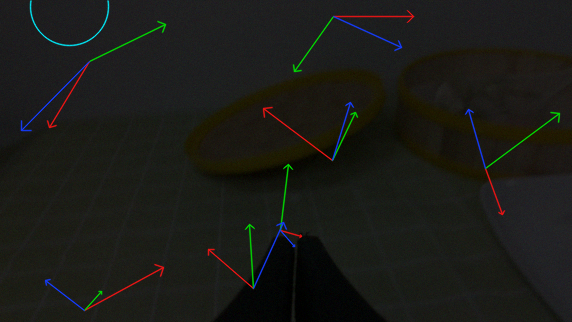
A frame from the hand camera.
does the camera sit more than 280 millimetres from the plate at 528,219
yes
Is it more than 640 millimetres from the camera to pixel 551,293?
no
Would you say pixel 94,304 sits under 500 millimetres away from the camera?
yes
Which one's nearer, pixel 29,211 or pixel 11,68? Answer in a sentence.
Of pixel 29,211 and pixel 11,68, the camera is closer to pixel 29,211.
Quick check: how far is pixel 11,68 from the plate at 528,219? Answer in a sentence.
From pixel 11,68 to the plate at 528,219 it is 684 millimetres.
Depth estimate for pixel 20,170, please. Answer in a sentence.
The depth of pixel 20,170 is 515 millimetres.
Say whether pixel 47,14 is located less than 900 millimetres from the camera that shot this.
yes
